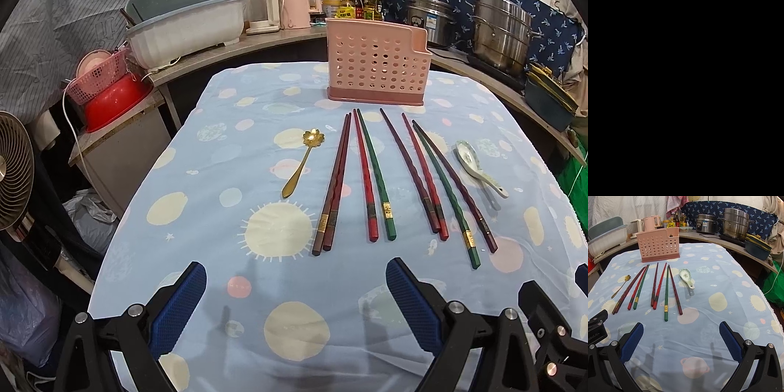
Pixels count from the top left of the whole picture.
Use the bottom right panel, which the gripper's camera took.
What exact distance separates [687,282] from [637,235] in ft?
0.992

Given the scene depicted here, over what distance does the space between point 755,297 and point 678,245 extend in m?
0.366

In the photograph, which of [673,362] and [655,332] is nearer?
[673,362]

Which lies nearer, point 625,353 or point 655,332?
point 625,353

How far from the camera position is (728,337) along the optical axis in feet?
0.276

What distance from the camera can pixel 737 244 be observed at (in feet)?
2.261

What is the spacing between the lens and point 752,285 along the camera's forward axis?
274mm

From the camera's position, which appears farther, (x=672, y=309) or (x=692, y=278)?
(x=692, y=278)

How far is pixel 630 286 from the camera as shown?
0.272m

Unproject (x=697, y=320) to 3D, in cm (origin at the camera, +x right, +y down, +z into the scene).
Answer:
(2.4, 5.5, 19.0)

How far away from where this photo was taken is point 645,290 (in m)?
0.263

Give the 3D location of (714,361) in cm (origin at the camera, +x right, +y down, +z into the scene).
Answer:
(5.1, 11.6, 12.6)

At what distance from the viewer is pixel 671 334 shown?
6.62 inches

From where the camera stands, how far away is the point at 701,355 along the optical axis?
0.137 meters

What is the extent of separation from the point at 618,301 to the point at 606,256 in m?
0.549

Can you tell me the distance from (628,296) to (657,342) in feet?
0.563

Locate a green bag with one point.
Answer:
[777,284]

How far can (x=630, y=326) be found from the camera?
0.175m
